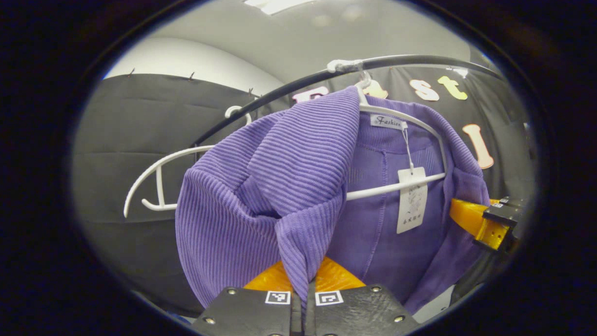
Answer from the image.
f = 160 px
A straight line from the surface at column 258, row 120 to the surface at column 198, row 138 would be 14.3 in long.
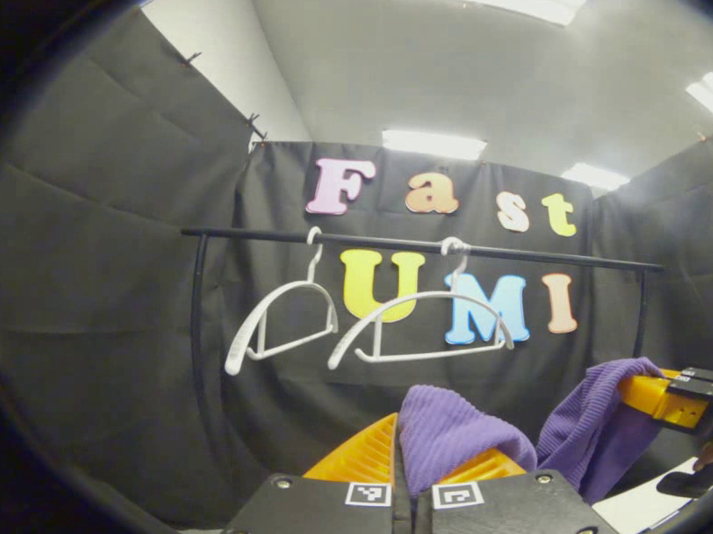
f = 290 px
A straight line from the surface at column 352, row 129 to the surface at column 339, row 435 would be 125.7 in long.
